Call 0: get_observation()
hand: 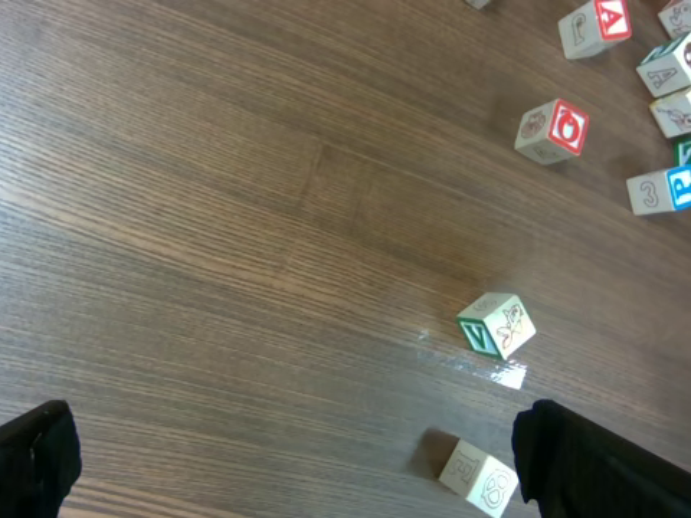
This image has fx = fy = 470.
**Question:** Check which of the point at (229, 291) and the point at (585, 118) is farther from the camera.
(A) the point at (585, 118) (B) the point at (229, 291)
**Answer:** A

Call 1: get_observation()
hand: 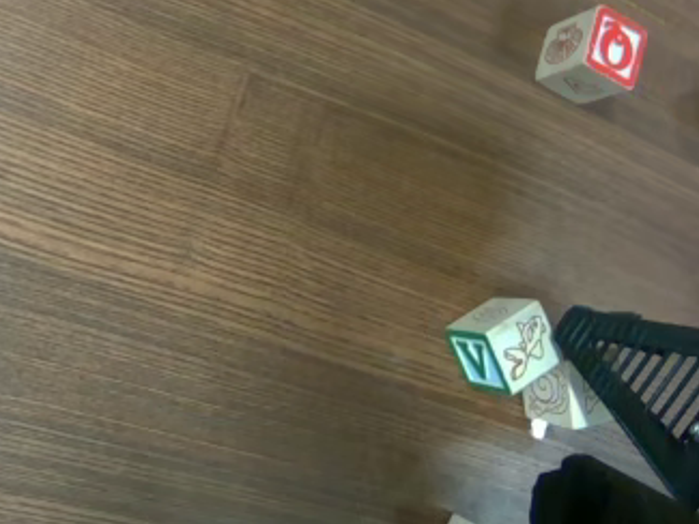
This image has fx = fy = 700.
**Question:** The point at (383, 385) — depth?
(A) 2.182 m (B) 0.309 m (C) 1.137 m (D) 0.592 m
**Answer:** B

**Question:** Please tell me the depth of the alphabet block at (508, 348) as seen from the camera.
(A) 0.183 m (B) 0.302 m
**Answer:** B

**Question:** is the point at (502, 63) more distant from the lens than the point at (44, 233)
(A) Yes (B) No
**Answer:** A

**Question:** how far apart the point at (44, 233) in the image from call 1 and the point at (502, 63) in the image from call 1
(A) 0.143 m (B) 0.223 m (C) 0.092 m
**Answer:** B

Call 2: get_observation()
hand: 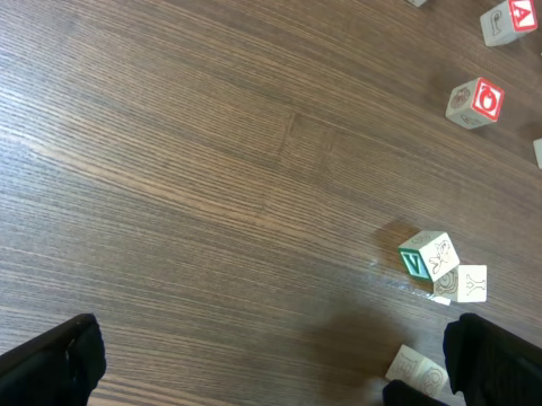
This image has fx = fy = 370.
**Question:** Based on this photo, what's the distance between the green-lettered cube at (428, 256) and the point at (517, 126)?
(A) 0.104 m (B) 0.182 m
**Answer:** B

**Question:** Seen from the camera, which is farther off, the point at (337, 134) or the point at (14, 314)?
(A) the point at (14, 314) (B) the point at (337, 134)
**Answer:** B

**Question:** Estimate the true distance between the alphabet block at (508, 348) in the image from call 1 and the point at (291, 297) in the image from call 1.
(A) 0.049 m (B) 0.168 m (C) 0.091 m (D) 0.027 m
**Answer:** C

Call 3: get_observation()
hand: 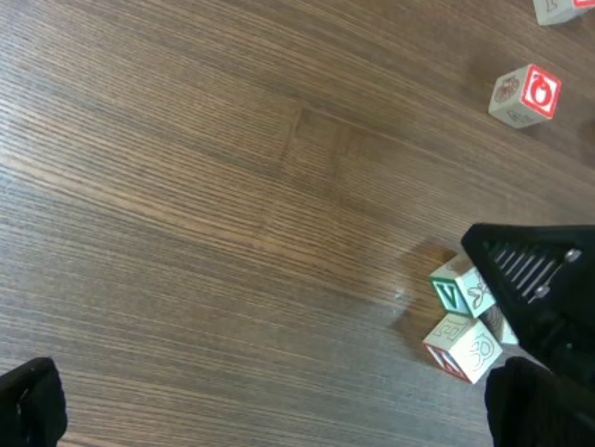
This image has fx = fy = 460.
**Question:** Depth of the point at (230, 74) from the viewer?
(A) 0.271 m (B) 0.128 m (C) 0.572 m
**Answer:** A

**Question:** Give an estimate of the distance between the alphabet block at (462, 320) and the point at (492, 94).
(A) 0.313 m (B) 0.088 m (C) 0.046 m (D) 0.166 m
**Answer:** D

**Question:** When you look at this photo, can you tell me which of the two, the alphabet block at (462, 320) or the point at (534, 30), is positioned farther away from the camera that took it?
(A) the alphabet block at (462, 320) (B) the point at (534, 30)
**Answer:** B

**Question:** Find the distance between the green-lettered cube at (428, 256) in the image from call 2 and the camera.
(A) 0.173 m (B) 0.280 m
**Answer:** B

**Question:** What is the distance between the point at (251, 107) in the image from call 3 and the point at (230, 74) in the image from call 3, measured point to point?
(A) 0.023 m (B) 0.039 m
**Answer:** A

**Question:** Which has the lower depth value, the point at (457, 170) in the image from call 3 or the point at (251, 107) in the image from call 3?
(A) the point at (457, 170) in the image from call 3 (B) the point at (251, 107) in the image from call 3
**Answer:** B

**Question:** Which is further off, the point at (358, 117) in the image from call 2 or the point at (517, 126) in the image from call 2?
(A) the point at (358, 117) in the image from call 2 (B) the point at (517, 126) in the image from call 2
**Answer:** B

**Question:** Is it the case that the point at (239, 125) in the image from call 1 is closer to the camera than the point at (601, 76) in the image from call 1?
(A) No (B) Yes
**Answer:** B

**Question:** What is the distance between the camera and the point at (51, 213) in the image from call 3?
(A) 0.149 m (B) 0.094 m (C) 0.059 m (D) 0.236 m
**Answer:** D

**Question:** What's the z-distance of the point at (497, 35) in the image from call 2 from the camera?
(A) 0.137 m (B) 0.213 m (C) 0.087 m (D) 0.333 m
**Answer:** D

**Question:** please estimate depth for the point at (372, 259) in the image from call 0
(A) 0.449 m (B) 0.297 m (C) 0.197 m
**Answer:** B

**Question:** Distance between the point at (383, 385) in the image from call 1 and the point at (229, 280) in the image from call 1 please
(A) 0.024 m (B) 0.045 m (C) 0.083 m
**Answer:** C

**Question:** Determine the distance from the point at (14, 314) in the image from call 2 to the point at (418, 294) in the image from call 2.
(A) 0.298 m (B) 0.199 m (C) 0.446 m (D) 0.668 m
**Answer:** A

